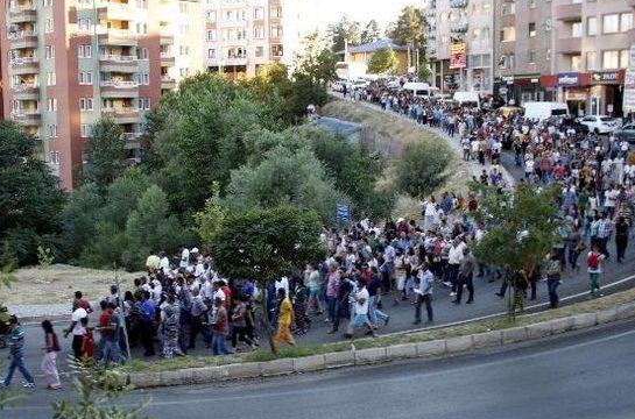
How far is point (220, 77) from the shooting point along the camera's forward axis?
75217 millimetres

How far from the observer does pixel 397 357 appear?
54.7ft

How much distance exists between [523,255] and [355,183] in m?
27.5

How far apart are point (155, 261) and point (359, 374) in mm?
10553

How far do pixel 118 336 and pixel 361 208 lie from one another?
25522mm

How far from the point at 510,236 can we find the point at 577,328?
8.29ft

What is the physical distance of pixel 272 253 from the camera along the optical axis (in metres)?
16.1

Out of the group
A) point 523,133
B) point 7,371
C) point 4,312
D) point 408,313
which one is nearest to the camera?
point 4,312

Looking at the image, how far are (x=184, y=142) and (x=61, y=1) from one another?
2739 cm

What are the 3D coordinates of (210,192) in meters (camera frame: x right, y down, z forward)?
(-6.45, -1.01, 50.83)

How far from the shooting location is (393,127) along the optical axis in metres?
67.3

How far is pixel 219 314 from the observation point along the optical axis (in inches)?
720

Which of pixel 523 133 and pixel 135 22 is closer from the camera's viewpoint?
pixel 523 133

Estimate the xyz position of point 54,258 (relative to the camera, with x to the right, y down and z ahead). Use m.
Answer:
(-14.50, 2.73, 46.49)

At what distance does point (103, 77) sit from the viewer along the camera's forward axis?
7277 cm

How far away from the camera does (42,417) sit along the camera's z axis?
14.0m

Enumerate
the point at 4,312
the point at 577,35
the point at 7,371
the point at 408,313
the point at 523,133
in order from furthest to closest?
the point at 577,35 > the point at 523,133 > the point at 408,313 > the point at 7,371 > the point at 4,312

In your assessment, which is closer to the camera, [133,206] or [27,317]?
[27,317]

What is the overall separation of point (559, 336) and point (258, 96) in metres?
64.2

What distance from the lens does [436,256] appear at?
77.8 feet

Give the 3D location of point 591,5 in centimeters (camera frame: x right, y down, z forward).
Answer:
(2157, -1611, 6679)

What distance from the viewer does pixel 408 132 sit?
63712 mm

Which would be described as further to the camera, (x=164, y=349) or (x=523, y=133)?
(x=523, y=133)
